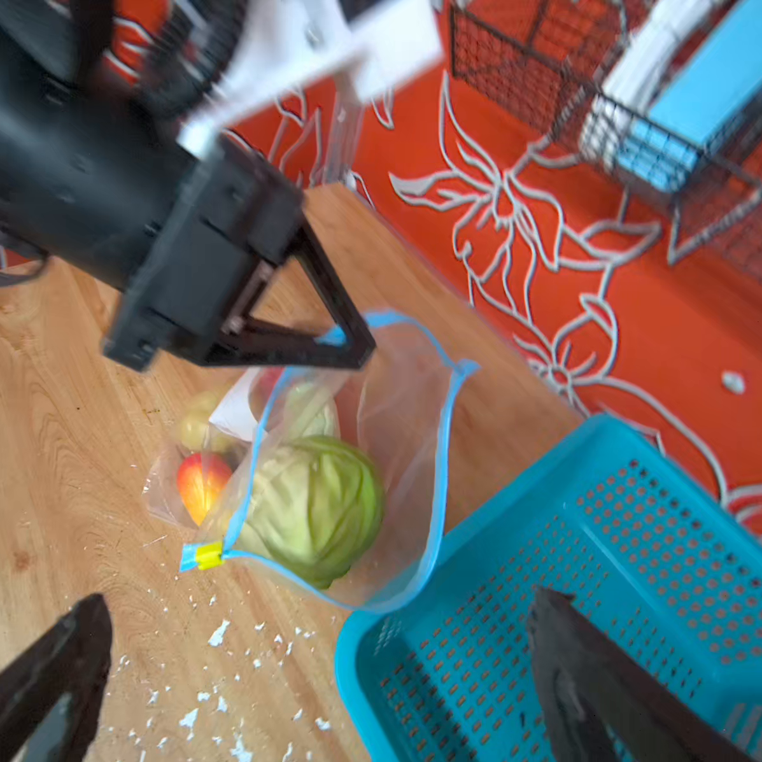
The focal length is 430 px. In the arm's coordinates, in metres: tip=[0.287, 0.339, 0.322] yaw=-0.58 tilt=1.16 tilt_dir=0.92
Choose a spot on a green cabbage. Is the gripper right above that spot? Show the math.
Green cabbage: at (315, 515)
Where the gripper would land: (257, 709)
Error right in the image: about 0.018 m
Error up in the image: about 0.068 m
Image right, in the arm's axes = (cos(yaw), sin(yaw)) = (cos(-0.58), sin(-0.58)) = (0.836, -0.548)
Image up, in the arm's axes = (-sin(yaw), cos(yaw)) = (0.548, 0.836)
Move = error right * image right + error up * image up = 0.018 * (0.836, -0.548) + 0.068 * (0.548, 0.836) = (0.052, 0.047) m
Goal = tip + move = (0.287, 0.339) + (0.052, 0.047) = (0.339, 0.386) m
Distance to move = sqrt(0.052^2 + 0.047^2) = 0.070 m
Lined up (within 0.02 m)? 0.070 >= 0.02, so no
